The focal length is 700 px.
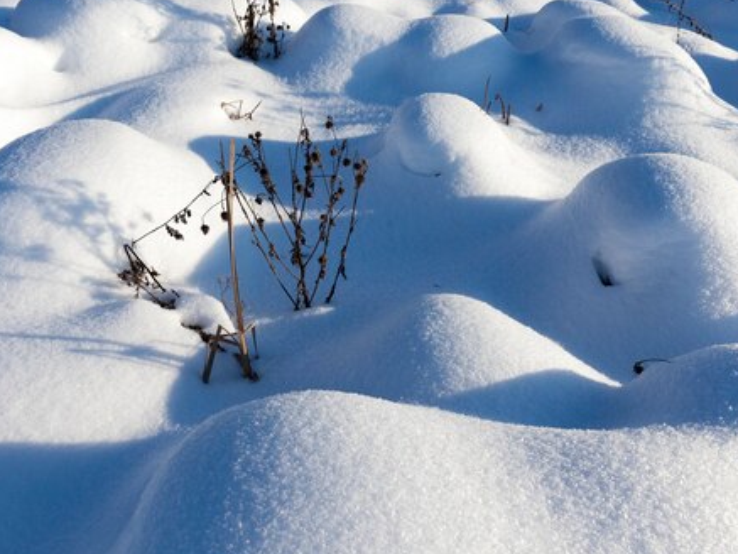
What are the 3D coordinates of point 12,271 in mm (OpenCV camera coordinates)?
(-1013, -17, 1929)

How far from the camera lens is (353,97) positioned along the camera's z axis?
131 inches

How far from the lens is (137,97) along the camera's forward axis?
2.92 metres

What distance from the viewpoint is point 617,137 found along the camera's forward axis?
3.10 m

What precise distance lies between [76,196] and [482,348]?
4.26 feet

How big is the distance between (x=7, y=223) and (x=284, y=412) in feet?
4.22

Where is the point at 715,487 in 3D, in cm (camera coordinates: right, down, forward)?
(56, 34, 116)

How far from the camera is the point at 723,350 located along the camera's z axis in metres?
1.50

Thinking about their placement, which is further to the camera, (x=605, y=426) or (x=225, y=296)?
(x=225, y=296)

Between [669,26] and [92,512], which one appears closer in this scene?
[92,512]

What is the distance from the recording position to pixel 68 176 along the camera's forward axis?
82.0 inches

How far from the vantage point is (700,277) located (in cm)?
201

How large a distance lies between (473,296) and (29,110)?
2.01 meters

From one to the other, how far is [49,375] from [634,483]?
1.34 meters

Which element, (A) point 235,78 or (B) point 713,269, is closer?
(B) point 713,269

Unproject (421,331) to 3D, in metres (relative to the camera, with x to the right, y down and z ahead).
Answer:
(0.12, 0.13, 1.67)

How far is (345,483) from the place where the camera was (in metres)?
1.03

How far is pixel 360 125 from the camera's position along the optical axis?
3.12 meters

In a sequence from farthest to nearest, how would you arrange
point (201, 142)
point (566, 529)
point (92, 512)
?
point (201, 142) → point (92, 512) → point (566, 529)

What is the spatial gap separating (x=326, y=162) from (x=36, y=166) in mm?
1172

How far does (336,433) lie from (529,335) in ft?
2.58

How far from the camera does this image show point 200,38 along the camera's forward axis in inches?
138

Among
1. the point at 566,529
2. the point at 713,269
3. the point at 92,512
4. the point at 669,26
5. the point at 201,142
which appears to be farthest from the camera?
the point at 669,26
